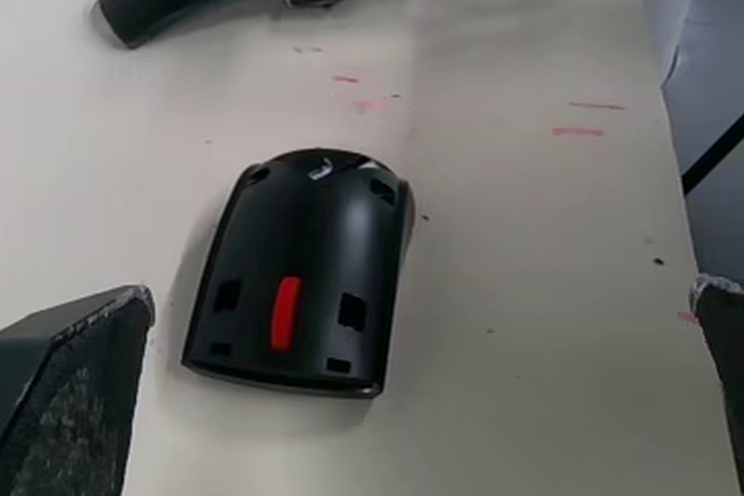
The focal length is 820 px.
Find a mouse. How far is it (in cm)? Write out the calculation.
Location: (302, 263)
Edge pixels: (209, 251), (398, 285)
Size in pixels = √((398 - 209)² + (285 - 251)²) = 192 px
Real size ≈ 6.0 cm
Depth = focal length × real size / size in pixels = 820 × 6.0 / 192 = 25.6 cm
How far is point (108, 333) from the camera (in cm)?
8.7
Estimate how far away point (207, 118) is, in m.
0.332
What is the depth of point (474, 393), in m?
0.239
